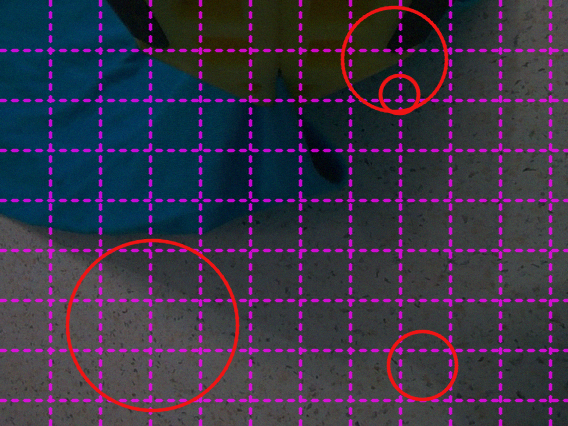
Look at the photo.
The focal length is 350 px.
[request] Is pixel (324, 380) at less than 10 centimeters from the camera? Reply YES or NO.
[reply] NO.
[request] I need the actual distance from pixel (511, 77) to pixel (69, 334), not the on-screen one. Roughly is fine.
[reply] 31 centimeters.
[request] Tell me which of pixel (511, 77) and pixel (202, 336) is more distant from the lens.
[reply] Pixel (202, 336).
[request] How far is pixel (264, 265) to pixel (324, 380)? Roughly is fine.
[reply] 7 centimeters.
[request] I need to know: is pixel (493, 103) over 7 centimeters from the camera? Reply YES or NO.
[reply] YES.
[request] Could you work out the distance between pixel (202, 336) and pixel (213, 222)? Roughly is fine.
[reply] 7 centimeters.
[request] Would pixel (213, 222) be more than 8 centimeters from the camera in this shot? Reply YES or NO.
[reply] YES.
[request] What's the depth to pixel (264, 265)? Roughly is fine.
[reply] 20 centimeters.
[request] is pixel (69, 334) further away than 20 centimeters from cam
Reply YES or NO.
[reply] YES.
